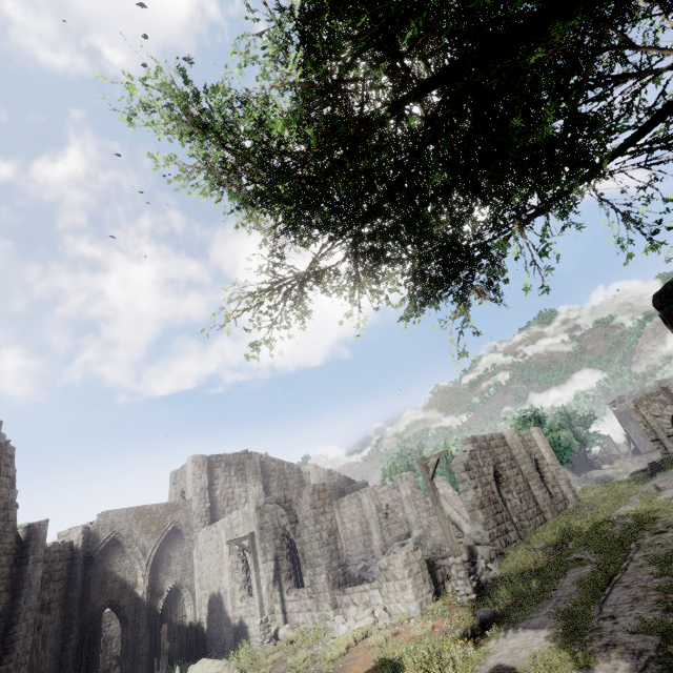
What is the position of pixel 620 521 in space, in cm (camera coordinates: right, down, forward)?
(1288, 836, 1524)

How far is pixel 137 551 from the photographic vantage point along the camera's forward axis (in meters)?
23.0

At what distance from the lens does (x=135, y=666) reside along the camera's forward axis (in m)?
20.4

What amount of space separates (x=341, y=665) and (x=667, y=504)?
52.8 ft

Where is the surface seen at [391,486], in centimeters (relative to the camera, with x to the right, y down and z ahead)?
(500, 1356, 3045)

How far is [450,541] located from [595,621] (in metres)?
5.54

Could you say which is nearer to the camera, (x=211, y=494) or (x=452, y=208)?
(x=452, y=208)

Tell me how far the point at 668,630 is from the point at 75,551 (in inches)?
1089

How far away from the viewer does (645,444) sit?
198ft

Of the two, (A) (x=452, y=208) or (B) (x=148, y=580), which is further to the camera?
(B) (x=148, y=580)

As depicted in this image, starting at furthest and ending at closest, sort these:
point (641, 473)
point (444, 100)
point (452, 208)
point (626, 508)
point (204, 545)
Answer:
1. point (641, 473)
2. point (204, 545)
3. point (626, 508)
4. point (452, 208)
5. point (444, 100)

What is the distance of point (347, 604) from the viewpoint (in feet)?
47.0

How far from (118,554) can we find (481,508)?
23.4 metres

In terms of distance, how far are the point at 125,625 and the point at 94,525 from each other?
250 inches

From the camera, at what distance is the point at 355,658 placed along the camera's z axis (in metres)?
9.70

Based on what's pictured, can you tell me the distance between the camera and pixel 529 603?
29.5 feet

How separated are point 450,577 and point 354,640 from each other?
4.82 meters

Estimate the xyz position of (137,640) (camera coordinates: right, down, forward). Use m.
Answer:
(-12.41, 18.96, 20.95)

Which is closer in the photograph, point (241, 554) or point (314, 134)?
point (314, 134)

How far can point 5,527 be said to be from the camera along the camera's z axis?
15.8 m

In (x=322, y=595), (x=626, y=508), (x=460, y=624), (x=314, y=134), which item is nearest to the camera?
(x=314, y=134)

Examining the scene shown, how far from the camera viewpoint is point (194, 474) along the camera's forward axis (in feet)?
92.8

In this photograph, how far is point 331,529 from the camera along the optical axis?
1650cm
